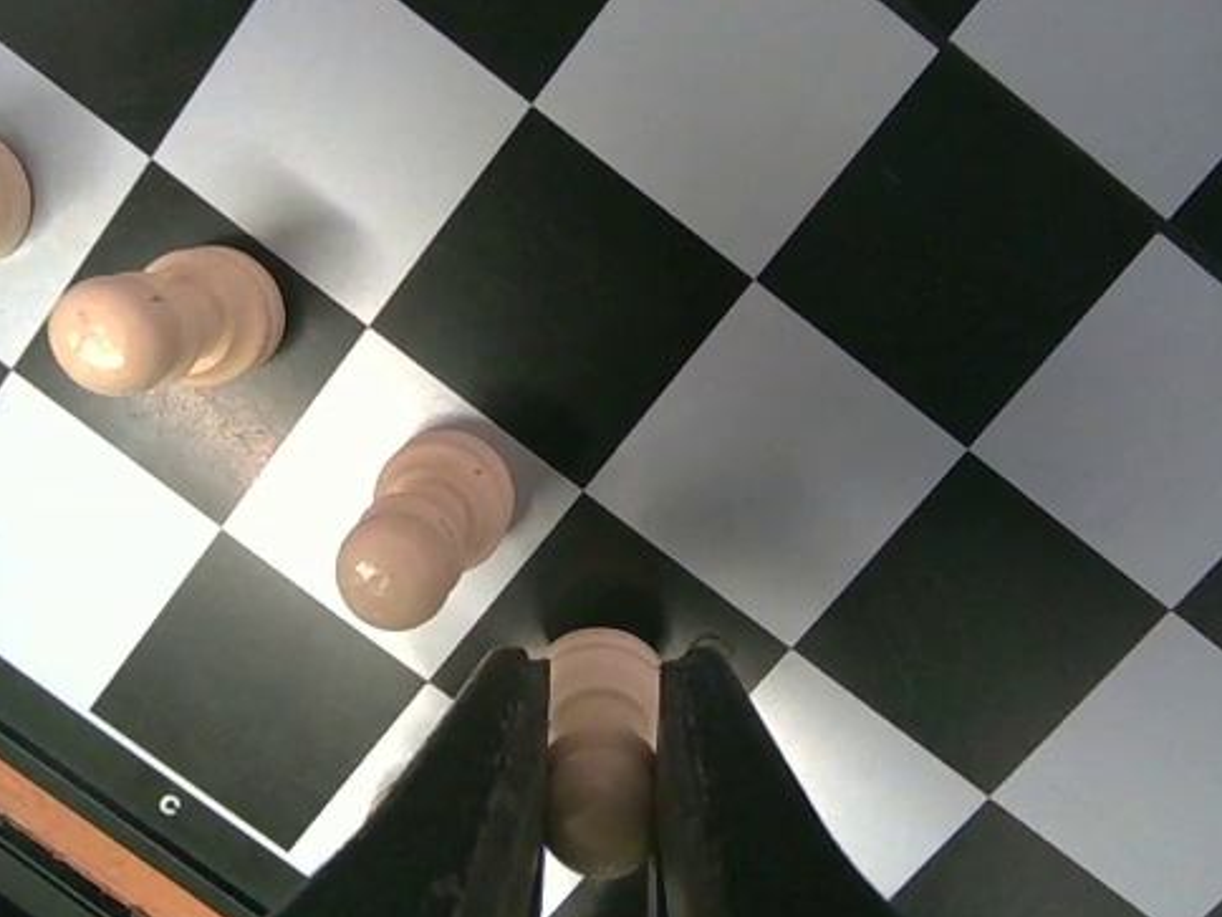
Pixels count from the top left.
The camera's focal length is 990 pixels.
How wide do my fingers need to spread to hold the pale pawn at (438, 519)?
1.2 centimetres
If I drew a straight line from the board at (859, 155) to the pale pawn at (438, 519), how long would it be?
6.0 centimetres
